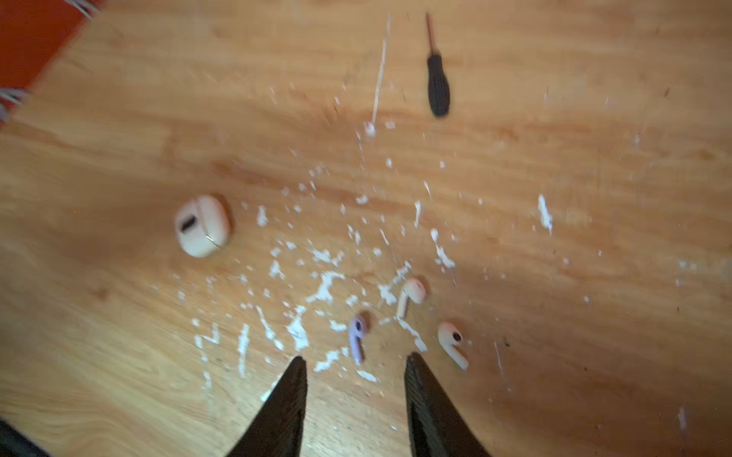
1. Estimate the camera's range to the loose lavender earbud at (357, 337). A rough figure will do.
202 mm.
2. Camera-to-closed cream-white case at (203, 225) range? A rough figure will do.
237 mm.
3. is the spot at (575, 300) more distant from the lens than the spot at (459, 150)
No.
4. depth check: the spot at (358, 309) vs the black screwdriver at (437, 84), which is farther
The black screwdriver at (437, 84).
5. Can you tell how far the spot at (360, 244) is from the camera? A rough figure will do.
230 mm.
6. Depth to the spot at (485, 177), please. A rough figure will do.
233 mm.
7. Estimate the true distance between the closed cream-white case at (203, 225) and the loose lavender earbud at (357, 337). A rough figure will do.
168 mm.
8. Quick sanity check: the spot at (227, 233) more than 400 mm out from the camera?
No.
